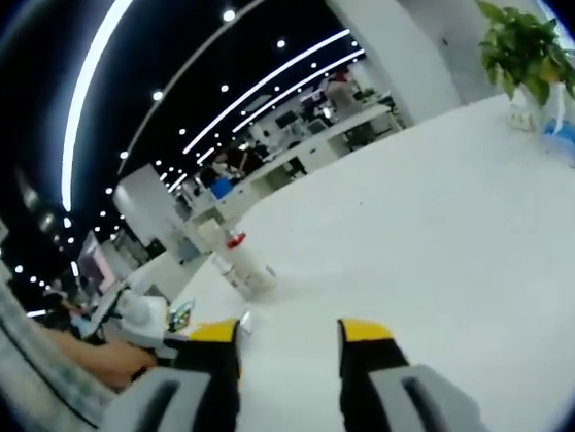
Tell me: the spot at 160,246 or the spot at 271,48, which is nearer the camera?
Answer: the spot at 271,48
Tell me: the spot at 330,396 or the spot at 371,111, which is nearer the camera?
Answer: the spot at 330,396
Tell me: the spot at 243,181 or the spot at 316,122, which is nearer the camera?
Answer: the spot at 243,181
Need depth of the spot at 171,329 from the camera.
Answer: about 0.51 meters
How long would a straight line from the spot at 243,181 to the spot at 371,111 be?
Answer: about 2.13 meters
